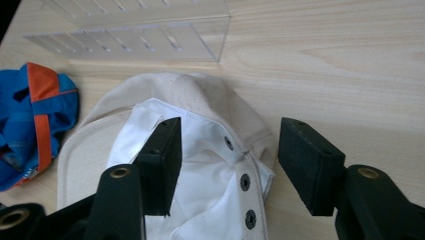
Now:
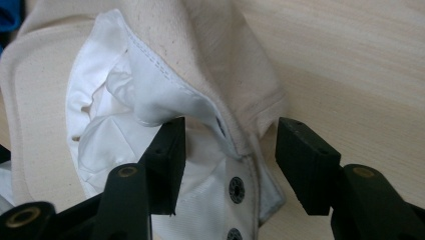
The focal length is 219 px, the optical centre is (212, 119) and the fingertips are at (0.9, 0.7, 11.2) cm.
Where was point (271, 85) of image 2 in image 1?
[260, 127]
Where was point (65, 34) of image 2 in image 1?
[111, 121]
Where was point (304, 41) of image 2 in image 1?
[277, 98]
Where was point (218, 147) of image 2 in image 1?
[228, 169]
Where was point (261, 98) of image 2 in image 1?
[254, 134]
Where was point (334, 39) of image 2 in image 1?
[297, 93]
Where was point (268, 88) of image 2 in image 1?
[258, 129]
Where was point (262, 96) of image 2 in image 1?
[254, 133]
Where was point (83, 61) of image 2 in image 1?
[121, 139]
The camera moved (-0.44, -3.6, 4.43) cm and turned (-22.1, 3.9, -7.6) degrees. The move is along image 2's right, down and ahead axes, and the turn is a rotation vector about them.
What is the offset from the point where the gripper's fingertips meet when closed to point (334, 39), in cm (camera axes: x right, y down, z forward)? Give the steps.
Match in image 1: (297, 93)
Lens distortion: small
With the camera's turn undone = (297, 93) rotated by (22.1, -3.9, 7.6) degrees = (298, 13)
Parallax in x = 298 − 334 = -36 px
Pixels from centre = 298 − 212 = 86 px
Depth = (focal length × move right − pixels from centre × move ahead) / parallax = (219 × (-0.44) − 86 × 4.43) / (-36) = (-96.36 − 380.98) / (-36) = -477.34 / (-36) = 13.3 cm
Right of the camera ≈ 7.6 cm
Down from the camera ≈ -4.9 cm
Offset = (right, down, depth) − fingertips = (7.6, -4.9, 13.3) − (0.9, 0.7, 11.2) = (6.7, -5.6, 2.1) cm
Would the fingertips close on that exact spot? no
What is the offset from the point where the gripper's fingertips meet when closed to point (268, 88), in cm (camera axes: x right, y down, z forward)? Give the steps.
Match in image 1: (258, 129)
Lens distortion: small
With the camera's turn undone = (258, 129) rotated by (22.1, -3.9, 7.6) degrees = (249, 48)
Parallax in y = 48 − 88 = -40 px
Pixels from centre = 48 − 119 = -71 px
Depth = (focal length × move down − pixels from centre × move ahead) / parallax = (219 × (-3.6) − (-71) × 4.43) / (-40) = (-788.4 − (-314.53)) / (-40) = -473.87 / (-40) = 11.8 cm
Right of the camera = (x − centre x) × depth / focal length = (268 − 212) × 11.8 / 219 = 3.0 cm
Down from the camera = (y − centre y) × depth / focal length = (88 − 119) × 11.8 / 219 = -1.7 cm
Offset = (right, down, depth) − fingertips = (3.0, -1.7, 11.8) − (0.9, 0.7, 11.2) = (2.1, -2.4, 0.6) cm
Would the fingertips close on that exact spot? no
